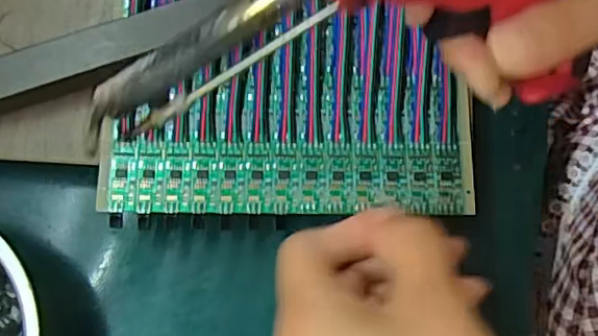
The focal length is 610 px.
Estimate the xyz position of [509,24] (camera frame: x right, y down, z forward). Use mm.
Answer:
(71, -48, 205)

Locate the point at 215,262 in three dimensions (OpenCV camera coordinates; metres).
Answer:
(-0.040, 0.045, 0.292)

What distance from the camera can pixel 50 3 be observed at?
0.289 metres

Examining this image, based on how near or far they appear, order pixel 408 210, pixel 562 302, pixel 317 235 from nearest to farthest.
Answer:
pixel 317 235
pixel 408 210
pixel 562 302

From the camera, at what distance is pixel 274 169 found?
269 mm

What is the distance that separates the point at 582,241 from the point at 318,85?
174 mm

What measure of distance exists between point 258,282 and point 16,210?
0.138 metres

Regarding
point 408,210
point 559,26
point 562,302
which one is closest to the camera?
point 559,26

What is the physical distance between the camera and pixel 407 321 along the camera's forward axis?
18.8 centimetres

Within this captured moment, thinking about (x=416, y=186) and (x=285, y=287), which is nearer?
(x=285, y=287)

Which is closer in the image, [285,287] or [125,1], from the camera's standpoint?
[285,287]

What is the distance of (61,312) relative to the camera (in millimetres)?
325

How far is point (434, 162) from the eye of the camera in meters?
0.271

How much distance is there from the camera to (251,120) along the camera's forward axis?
27.5 centimetres

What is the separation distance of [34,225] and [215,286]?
111 millimetres

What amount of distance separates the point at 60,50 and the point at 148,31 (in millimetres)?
38

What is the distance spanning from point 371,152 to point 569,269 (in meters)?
0.140

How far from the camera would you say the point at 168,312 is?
0.286 metres

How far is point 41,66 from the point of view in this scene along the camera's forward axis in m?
0.261

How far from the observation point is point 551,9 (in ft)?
0.665

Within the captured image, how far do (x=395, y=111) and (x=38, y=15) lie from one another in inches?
6.88

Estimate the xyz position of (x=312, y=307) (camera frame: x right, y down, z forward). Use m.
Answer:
(0.004, 0.045, 0.198)

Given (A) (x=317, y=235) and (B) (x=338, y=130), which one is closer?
(A) (x=317, y=235)
